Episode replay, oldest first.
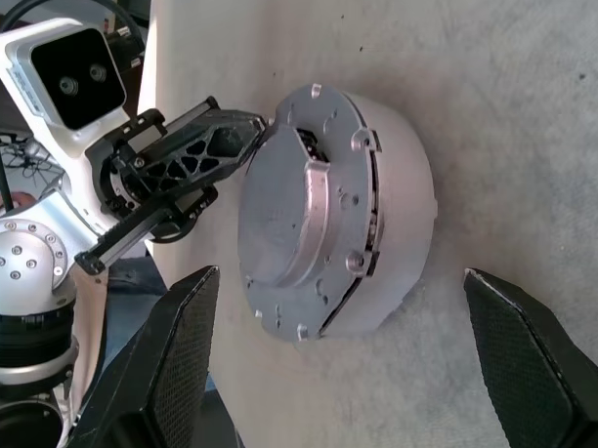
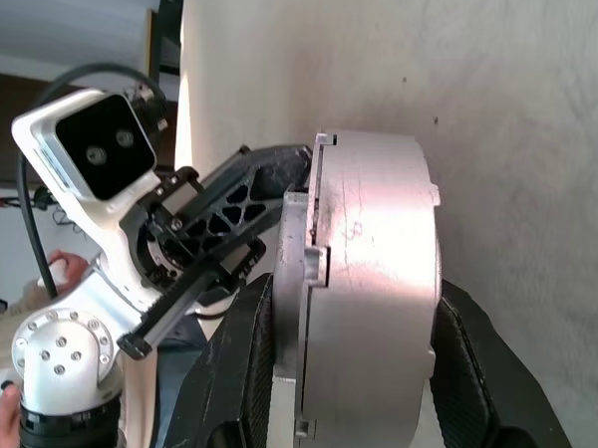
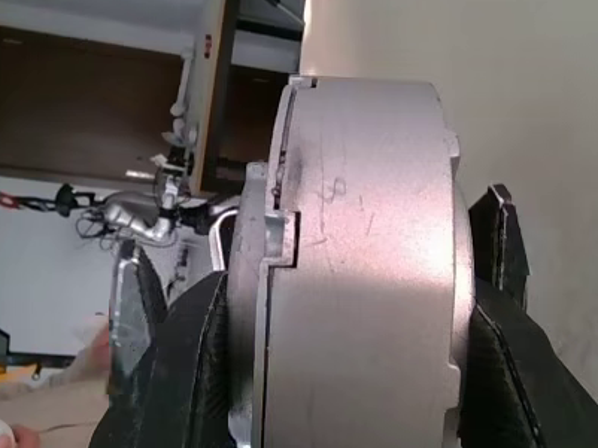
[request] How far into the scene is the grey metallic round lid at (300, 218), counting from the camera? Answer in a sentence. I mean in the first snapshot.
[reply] The estimated depth of the grey metallic round lid at (300, 218) from the camera is 11.1 cm.
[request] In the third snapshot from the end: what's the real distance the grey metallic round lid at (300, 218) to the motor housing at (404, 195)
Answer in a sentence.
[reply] The straight-line distance between the grey metallic round lid at (300, 218) and the motor housing at (404, 195) is 3.0 cm.
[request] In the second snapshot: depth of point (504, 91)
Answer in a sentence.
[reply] The distance between the camera and point (504, 91) comes out to 10.8 cm.
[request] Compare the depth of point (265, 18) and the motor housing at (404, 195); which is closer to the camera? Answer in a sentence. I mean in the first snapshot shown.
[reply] When point (265, 18) and the motor housing at (404, 195) are compared by distance to the camera, the closer is the motor housing at (404, 195).
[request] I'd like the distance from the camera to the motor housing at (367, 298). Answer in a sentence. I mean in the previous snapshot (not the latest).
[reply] The range from the camera to the motor housing at (367, 298) is 7.3 cm.
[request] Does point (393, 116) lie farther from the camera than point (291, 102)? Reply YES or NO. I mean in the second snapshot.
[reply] NO
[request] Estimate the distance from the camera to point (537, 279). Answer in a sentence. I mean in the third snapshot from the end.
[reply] Seen from the camera, point (537, 279) lies at a depth of 9.5 cm.
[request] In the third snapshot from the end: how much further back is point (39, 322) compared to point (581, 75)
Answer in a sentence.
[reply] Relative to the camera, point (39, 322) is deeper than point (581, 75) by 14.9 cm.
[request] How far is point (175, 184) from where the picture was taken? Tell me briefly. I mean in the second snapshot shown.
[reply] Point (175, 184) has a depth from the camera of 17.9 cm.
